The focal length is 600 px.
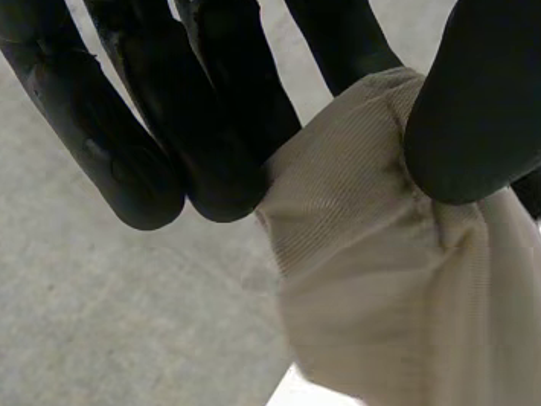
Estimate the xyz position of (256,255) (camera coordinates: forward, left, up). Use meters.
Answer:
(0.835, 0.019, -0.074)

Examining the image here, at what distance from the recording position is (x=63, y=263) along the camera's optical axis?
2.435 ft

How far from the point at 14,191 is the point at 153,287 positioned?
0.673 ft

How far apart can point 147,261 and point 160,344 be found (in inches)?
4.24

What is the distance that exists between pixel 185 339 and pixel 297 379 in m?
0.16

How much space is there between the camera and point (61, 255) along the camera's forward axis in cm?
74.3

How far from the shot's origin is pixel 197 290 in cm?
79.7

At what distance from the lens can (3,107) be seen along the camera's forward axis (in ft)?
2.45

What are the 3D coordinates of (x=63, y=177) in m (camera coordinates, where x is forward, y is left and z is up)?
(0.758, 0.259, 0.031)

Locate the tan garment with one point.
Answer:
(412,362)

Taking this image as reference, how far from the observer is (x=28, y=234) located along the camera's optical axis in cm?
73.3

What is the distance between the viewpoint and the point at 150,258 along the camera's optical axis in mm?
782

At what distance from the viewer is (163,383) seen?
30.02 inches

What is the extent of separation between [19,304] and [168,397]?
0.711 feet

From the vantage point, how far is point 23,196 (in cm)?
73.8
